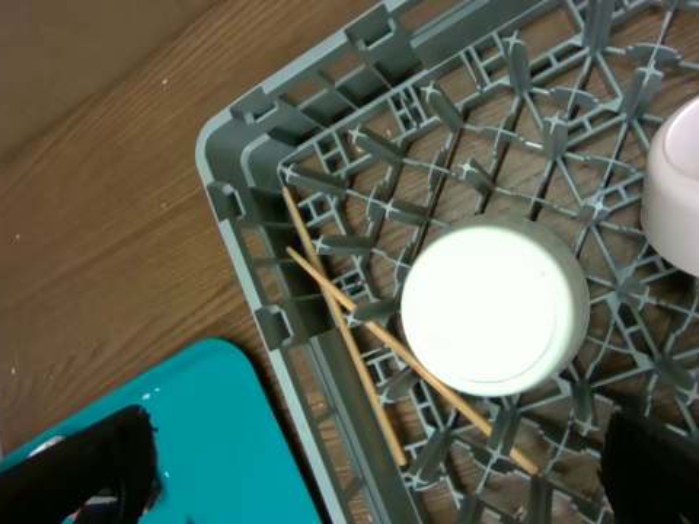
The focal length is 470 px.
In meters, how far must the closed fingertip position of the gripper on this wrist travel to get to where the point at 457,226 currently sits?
0.193

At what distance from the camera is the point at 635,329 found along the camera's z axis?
0.300 metres

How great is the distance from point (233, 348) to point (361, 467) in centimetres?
17.5

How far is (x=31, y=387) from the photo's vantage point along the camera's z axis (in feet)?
1.879

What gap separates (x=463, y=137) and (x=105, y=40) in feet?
1.346

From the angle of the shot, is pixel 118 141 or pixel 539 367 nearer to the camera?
pixel 539 367

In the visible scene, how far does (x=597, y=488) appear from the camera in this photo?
0.320 meters

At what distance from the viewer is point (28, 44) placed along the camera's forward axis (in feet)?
1.885

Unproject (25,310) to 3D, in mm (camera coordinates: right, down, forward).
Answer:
(-382, 58, 578)

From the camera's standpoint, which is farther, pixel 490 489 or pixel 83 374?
pixel 83 374

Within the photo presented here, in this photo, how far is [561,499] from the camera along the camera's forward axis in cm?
32.8

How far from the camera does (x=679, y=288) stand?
0.293m

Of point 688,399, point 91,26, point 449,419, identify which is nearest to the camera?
point 688,399

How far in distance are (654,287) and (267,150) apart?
0.298 meters

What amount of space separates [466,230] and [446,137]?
0.125 m

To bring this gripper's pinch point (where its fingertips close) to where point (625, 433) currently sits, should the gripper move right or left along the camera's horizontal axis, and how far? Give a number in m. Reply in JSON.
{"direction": "right", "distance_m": 0.046}

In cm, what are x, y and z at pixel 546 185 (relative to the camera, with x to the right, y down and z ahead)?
(14.2, -5.5, 33.1)

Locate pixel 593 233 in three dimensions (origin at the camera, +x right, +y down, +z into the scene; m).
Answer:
(0.167, -0.019, 0.313)

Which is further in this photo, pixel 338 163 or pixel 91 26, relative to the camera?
pixel 91 26

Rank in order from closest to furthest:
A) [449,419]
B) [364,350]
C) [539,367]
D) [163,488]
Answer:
[539,367], [449,419], [364,350], [163,488]

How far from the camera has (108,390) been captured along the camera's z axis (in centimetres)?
52.2

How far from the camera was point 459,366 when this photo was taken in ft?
0.870

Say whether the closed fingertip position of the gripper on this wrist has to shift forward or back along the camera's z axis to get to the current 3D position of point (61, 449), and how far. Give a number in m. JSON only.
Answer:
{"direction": "back", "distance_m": 0.019}

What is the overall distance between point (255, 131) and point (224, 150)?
0.026 metres

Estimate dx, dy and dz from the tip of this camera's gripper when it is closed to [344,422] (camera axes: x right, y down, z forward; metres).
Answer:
(-0.009, 0.080, 0.243)

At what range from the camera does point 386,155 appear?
1.142 feet
